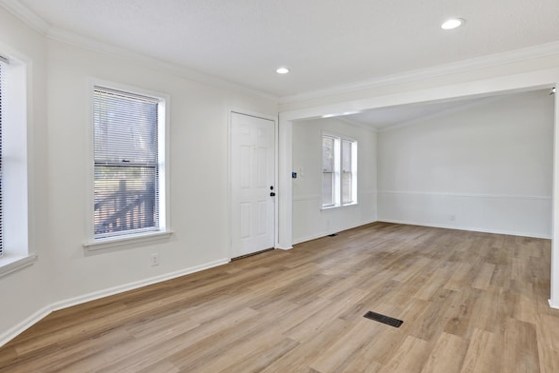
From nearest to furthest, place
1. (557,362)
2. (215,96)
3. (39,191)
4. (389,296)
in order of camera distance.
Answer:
(557,362), (39,191), (389,296), (215,96)

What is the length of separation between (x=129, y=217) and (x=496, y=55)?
4313mm

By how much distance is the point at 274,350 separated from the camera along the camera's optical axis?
7.02 ft

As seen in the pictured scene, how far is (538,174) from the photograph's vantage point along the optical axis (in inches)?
240

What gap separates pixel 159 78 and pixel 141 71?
0.21 m

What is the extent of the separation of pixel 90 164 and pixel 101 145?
9.2 inches

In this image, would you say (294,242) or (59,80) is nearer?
(59,80)

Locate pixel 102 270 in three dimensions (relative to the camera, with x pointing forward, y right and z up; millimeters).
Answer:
(3029, -1802, -857)

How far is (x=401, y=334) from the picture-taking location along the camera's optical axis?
2.37 metres

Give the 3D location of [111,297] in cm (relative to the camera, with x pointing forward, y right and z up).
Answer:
(303, -170, -113)

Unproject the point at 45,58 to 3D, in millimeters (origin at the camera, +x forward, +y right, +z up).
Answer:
(2630, -2073, 1135)

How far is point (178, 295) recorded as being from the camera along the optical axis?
3108mm

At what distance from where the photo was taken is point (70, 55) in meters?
2.79

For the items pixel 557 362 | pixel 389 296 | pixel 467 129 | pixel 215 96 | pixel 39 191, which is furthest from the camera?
pixel 467 129

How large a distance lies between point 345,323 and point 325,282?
989 millimetres

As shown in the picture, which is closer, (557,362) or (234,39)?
(557,362)

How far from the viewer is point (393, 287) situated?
338cm

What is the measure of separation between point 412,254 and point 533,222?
3.39m

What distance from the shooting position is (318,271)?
393cm

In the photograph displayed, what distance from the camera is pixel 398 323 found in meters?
2.56

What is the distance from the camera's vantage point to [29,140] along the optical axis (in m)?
2.42

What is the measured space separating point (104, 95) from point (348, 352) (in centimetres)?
325

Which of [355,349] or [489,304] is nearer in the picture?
[355,349]
